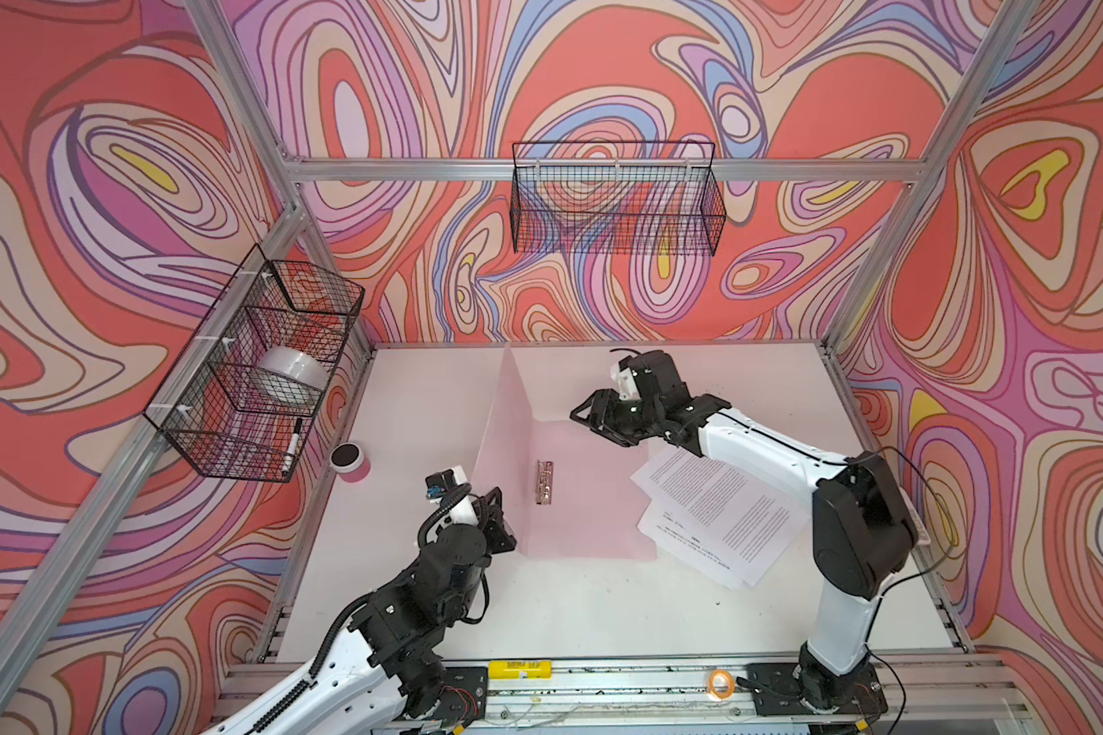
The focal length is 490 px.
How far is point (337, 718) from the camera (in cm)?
56.7
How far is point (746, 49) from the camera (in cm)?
81.1
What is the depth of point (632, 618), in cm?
82.2
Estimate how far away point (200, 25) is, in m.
0.73
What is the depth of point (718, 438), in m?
0.62
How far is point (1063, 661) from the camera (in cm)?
67.7
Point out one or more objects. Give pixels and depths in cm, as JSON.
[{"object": "white tape roll in basket", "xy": [297, 366], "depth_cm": 73.9}, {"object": "orange tape ring", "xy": [722, 684], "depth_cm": 75.8}, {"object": "pink cup with black lid", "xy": [347, 459], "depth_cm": 95.0}]
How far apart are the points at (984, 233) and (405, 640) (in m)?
1.05
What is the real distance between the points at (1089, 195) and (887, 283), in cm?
42.5
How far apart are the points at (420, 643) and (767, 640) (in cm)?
56.1
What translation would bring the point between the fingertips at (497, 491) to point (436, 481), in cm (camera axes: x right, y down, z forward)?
-6.1, -3.8, -12.5
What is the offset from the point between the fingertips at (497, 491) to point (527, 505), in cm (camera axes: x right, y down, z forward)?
2.8, 6.7, 18.8
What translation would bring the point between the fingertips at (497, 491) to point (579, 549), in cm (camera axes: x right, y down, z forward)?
12.8, 13.2, 12.3
